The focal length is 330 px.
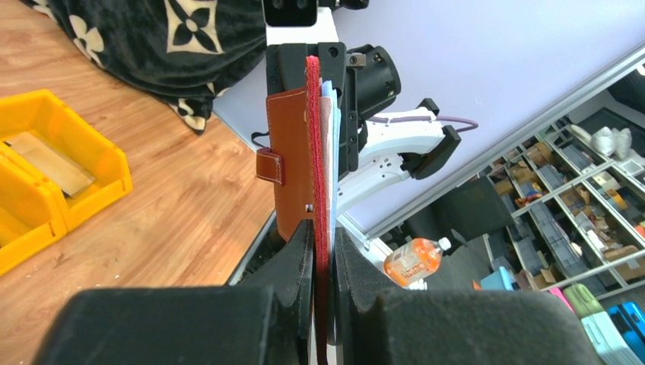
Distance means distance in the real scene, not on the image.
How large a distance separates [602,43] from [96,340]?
932 millimetres

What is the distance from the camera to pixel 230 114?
0.895m

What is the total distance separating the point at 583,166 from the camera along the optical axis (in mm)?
4846

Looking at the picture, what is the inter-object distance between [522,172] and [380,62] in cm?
637.6

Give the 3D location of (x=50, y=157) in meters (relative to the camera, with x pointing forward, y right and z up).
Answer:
(0.493, -0.422, 0.043)

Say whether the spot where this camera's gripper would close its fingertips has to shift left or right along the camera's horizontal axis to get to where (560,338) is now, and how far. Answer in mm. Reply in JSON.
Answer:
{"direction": "right", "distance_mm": 23}

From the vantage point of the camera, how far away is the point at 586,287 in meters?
3.606

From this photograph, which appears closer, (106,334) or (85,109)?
(106,334)

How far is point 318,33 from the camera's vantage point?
258 millimetres

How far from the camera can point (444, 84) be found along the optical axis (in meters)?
0.772

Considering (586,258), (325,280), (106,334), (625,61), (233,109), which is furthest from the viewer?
(586,258)

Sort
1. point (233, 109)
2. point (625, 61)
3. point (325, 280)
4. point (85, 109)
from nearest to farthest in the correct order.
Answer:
point (325, 280) < point (85, 109) < point (625, 61) < point (233, 109)

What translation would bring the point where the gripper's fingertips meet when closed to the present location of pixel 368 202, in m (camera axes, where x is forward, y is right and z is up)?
(0.829, 0.120, -0.031)

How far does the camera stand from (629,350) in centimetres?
287.2

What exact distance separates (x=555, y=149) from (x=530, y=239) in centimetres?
195.5

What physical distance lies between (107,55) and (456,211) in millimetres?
2591

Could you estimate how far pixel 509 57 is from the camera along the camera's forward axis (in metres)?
0.720

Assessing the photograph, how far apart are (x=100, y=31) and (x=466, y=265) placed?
4.218 m

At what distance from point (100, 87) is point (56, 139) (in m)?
0.187

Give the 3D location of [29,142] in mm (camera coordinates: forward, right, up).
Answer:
(484, -446, 65)

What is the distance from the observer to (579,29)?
67.2 cm

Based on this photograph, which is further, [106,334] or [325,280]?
[325,280]

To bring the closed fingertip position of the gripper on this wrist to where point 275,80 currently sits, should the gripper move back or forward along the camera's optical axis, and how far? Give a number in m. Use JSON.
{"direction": "forward", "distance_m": 0.101}

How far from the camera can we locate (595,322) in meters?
3.186

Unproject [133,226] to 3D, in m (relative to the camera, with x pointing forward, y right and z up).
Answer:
(0.528, -0.316, -0.065)

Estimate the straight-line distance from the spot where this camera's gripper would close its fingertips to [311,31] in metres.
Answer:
0.178

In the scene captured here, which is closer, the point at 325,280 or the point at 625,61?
the point at 325,280
